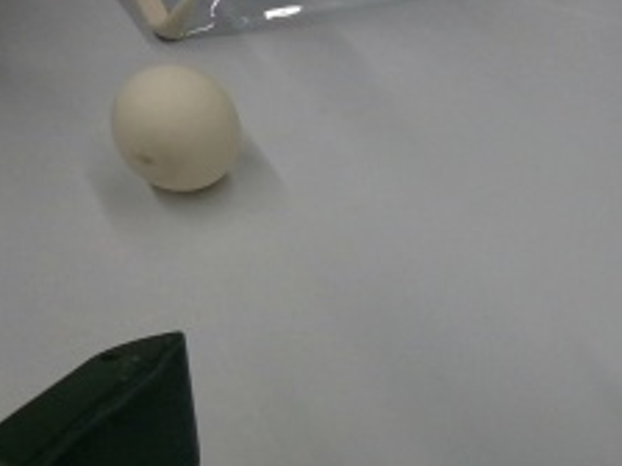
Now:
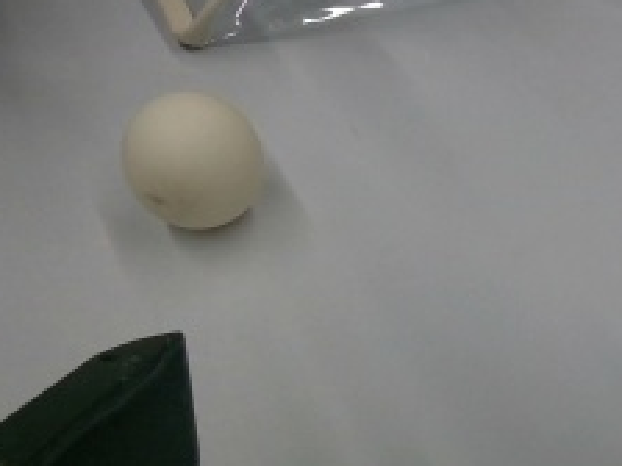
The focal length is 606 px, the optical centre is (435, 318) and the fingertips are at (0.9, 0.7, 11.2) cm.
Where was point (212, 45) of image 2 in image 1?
[187, 38]
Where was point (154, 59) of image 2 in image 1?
[132, 50]
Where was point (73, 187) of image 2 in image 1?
[63, 158]
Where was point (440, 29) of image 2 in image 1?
[398, 24]
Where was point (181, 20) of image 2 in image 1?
[157, 15]
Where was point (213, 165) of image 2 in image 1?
[197, 129]
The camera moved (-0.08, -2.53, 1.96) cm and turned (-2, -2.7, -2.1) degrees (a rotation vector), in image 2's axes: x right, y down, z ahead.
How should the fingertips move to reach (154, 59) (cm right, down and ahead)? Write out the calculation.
Match in image 1: (132, 50)
Lens distortion: small
Corrected for the turn = (132, 50) rotated by (2, 2.7, 2.1) degrees = (173, 20)
Parallax in y = 20 - 59 = -39 px
Pixels from centre = 20 - 318 = -298 px
Depth = (focal length * move down - pixels from centre * move ahead) / parallax = (606 * (-2.53) - (-298) * 1.96) / (-39) = (-1533.18 - (-584.08)) / (-39) = -949.1 / (-39) = 24.3 cm
Right of the camera ~ -11.4 cm
Down from the camera ~ -10.5 cm
Offset = (right, down, depth) - fingertips = (-11.4, -10.5, 24.3) - (0.9, 0.7, 11.2) = (-12.3, -11.2, 13.1) cm
Would closing now pinch that exact spot? no
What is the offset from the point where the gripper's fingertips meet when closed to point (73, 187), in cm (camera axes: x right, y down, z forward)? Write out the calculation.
Match in image 1: (63, 158)
Lens distortion: small
Corrected for the turn = (63, 158) rotated by (2, 2.7, 2.1) degrees = (104, 127)
Parallax in y = 127 - 187 = -60 px
Pixels from centre = 127 - 318 = -191 px
Depth = (focal length * move down - pixels from centre * move ahead) / parallax = (606 * (-2.53) - (-191) * 1.96) / (-60) = (-1533.18 - (-374.36)) / (-60) = -1158.82 / (-60) = 19.3 cm
Right of the camera = (x - centre x) * depth / focal length = (73 - 435) * 19.3 / 606 = -11.5 cm
Down from the camera = (y - centre y) * depth / focal length = (187 - 318) * 19.3 / 606 = -4.2 cm
Offset = (right, down, depth) - fingertips = (-11.5, -4.2, 19.3) - (0.9, 0.7, 11.2) = (-12.4, -4.9, 8.1) cm
Would closing now pinch that exact spot? no
